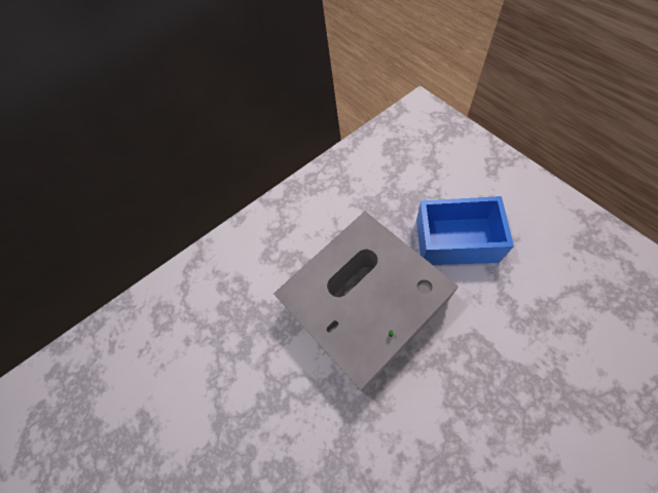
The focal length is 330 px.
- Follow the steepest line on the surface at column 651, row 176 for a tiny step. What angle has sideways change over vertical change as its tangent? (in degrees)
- 0°
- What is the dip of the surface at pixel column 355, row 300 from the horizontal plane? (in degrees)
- 0°
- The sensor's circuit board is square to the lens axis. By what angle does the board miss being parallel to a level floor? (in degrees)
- 26°
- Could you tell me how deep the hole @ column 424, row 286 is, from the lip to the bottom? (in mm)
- 6 millimetres
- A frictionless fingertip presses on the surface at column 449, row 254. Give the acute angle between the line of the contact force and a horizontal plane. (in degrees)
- 1°
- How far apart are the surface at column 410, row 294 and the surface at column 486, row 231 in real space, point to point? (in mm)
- 153 millimetres
